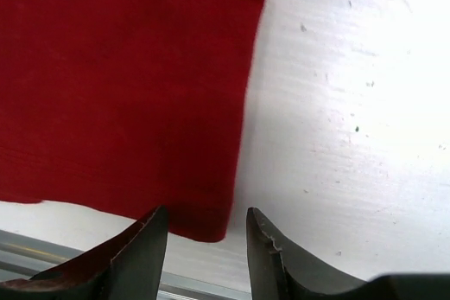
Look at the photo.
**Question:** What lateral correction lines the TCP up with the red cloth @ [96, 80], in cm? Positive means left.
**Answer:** 4.4

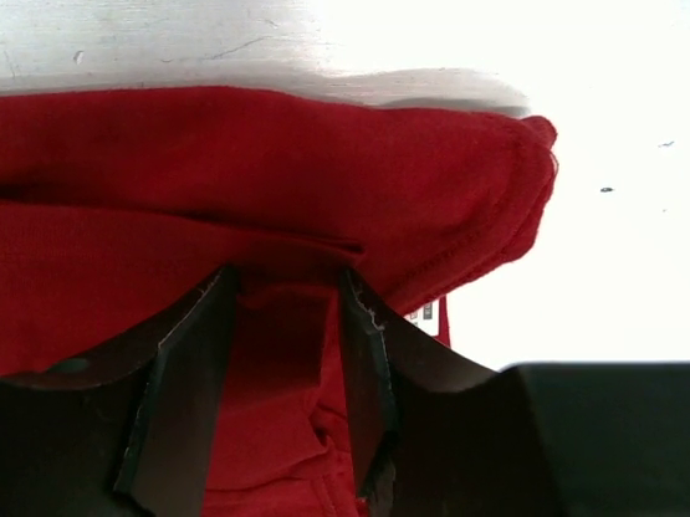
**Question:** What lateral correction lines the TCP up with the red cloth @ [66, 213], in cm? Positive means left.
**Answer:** 5.6

